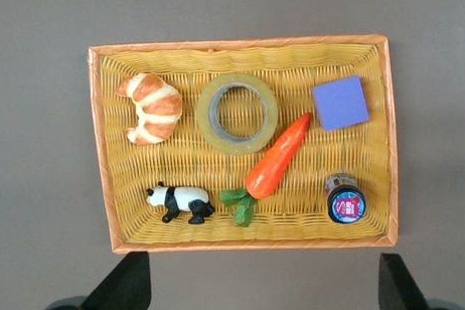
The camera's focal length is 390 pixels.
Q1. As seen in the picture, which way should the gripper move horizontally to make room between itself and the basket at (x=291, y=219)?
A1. left

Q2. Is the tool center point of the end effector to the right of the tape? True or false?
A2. true

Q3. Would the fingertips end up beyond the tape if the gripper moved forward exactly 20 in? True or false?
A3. true

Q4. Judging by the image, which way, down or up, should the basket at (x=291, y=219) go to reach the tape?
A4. up

